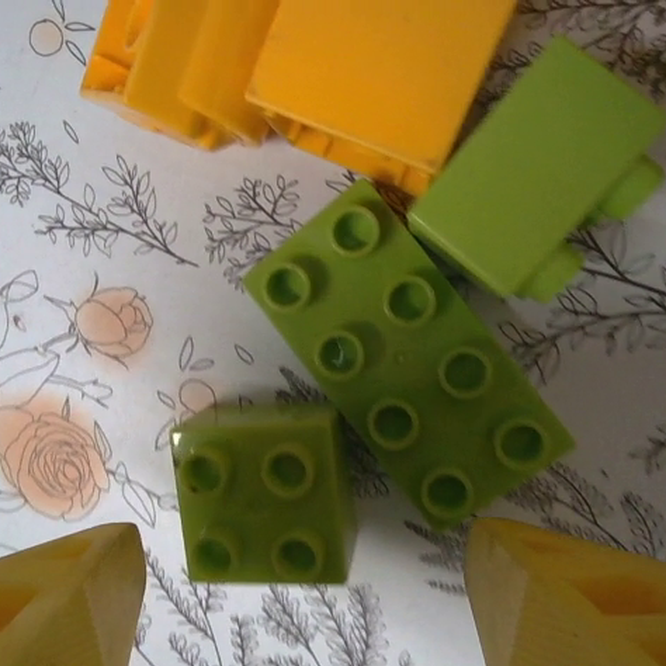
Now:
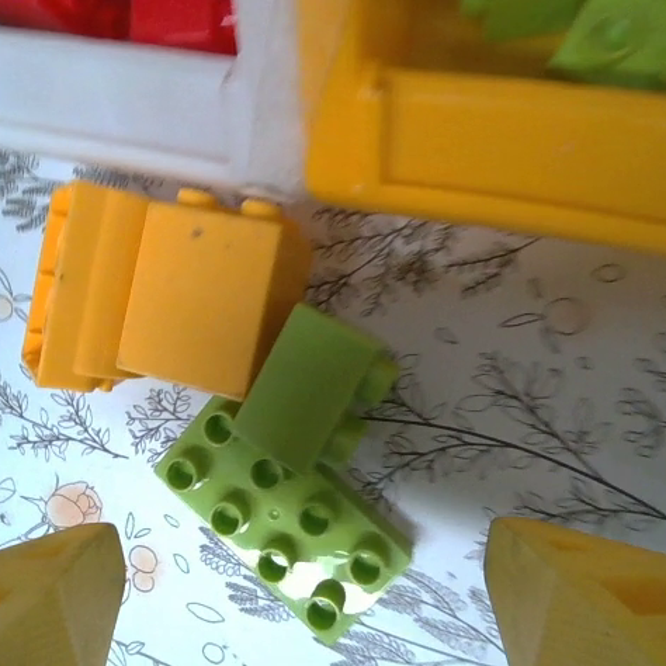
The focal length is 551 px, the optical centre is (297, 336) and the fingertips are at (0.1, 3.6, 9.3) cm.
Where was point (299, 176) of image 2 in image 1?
out of view
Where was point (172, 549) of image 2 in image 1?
[239, 390]
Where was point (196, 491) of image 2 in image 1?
[302, 312]
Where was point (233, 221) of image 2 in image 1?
out of view
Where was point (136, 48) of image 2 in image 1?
out of view
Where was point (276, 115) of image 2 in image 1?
out of view
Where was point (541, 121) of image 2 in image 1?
out of view
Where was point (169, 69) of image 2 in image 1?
out of view
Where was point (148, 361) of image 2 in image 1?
[297, 95]
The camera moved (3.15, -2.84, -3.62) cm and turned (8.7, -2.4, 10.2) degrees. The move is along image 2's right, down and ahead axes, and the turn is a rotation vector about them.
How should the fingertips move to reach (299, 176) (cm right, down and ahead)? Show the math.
Match in image 1: out of view, so can't triangulate
Depth by eye ≈ 10.9 cm
Right of the camera = (x - centre x) × depth / focal length = (299 - 297) × 10.9 / 551 = 0.0 cm
Down from the camera = (y - centre y) × depth / focal length = (176 - 336) × 10.9 / 551 = -3.2 cm
Offset = (right, down, depth) - fingertips = (0.0, -3.2, 10.9) - (0.1, 3.6, 9.3) = (-0.1, -6.8, 1.6) cm
Between the fingers? no
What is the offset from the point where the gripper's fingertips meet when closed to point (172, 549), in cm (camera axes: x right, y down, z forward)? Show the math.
Match in image 1: (239, 390)
Lens distortion: small
Without the rotation = (239, 390) rotated by (-8.7, 2.4, -10.2) degrees = (279, 483)
Disparity in x = 279 - 172 = 107 px
Pixels from centre = 279 - 297 = -18 px
Depth = (focal length × move right - pixels from centre × move ahead) / disparity = (551 × 3.15 - (-18) × (-3.62)) / 107 = (1735.65 - 65.16) / 107 = 1670.49 / 107 = 15.6 cm
Right of the camera = (x - centre x) × depth / focal length = (172 - 297) × 15.6 / 551 = -3.5 cm
Down from the camera = (y - centre y) × depth / focal length = (549 - 336) × 15.6 / 551 = 6.0 cm
Offset = (right, down, depth) - fingertips = (-3.5, 6.0, 15.6) - (0.1, 3.6, 9.3) = (-3.6, 2.4, 6.3) cm
Between the fingers? no
